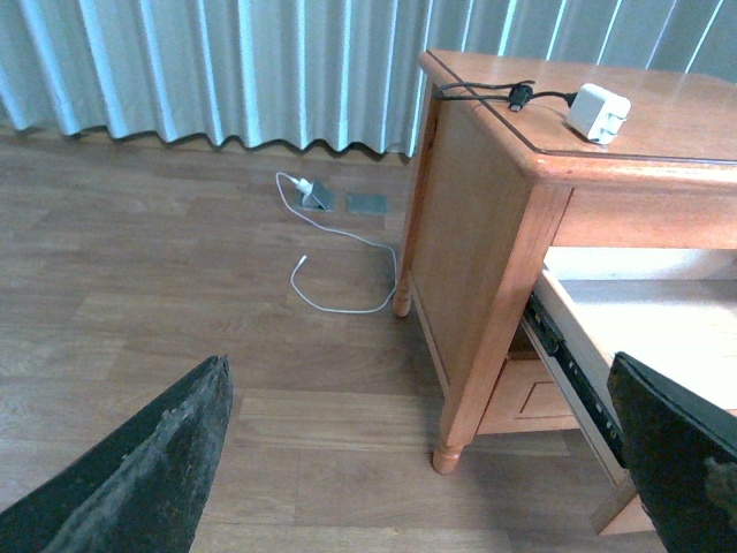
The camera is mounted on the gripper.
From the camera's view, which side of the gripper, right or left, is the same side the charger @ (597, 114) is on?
right
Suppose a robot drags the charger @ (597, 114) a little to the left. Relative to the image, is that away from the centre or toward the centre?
toward the centre
